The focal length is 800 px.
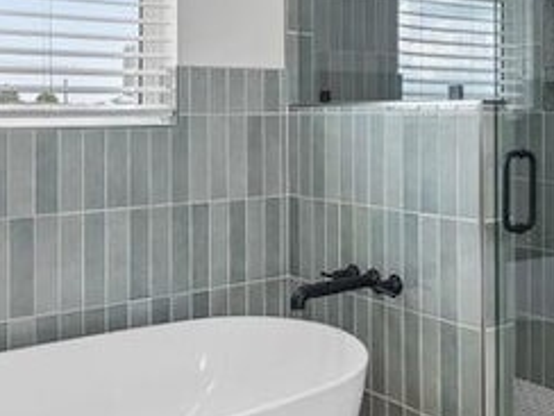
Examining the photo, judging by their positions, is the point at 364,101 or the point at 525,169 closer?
the point at 525,169

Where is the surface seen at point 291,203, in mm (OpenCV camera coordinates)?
(57, -22, 2986)

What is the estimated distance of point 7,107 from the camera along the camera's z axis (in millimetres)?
2392

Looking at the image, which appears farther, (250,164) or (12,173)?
(250,164)

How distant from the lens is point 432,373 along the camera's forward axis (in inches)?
98.5

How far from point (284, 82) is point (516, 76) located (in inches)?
33.1

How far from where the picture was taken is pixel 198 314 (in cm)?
279

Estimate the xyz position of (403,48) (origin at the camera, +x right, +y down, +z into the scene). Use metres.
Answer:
(0.45, -0.57, 2.82)

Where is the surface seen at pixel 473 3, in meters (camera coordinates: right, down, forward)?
(0.68, -0.71, 2.71)

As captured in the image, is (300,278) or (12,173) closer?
(12,173)

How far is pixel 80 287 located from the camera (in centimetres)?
253

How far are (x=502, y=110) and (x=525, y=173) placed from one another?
0.20m

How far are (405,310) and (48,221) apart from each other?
115cm

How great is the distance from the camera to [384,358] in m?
2.68

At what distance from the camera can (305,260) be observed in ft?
9.65

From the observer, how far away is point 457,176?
7.74 feet

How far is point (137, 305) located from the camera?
8.69 ft

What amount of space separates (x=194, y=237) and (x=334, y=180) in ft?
1.73

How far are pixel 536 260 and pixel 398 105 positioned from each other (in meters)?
0.64

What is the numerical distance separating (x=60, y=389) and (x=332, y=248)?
1016 millimetres

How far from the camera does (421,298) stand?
2.52 m
